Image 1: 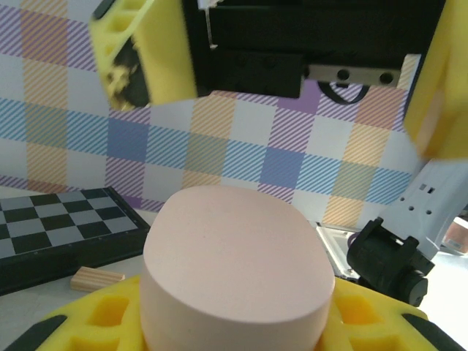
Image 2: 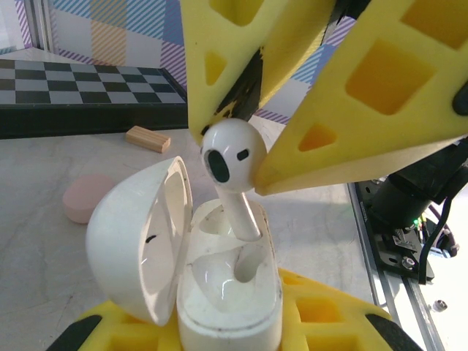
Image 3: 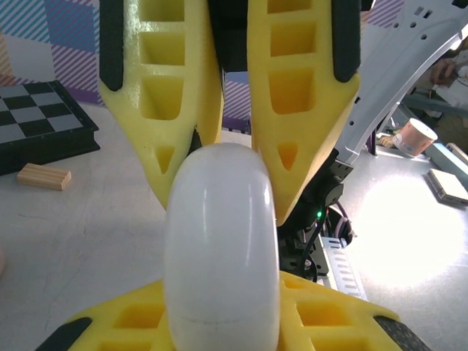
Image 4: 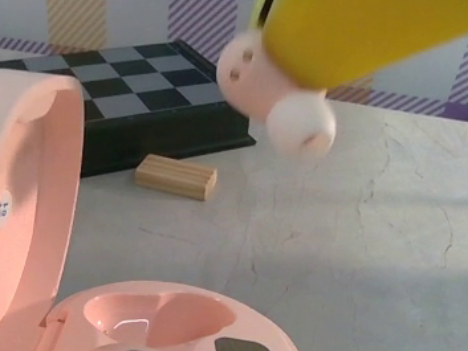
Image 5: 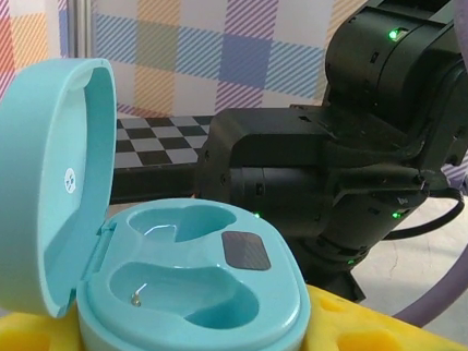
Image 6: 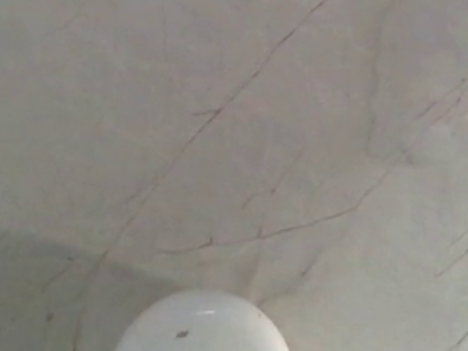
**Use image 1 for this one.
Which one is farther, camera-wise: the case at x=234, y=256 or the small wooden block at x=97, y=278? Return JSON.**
{"value": "small wooden block"}

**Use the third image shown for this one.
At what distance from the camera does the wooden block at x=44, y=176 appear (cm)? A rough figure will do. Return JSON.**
{"value_cm": 40}

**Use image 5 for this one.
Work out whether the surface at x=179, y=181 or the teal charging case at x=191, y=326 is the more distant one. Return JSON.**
{"value": "surface at x=179, y=181"}

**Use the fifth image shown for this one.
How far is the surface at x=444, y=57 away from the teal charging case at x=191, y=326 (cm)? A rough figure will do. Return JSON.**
{"value_cm": 19}

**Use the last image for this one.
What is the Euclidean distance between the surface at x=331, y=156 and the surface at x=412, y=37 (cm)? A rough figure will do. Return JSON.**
{"value_cm": 5}

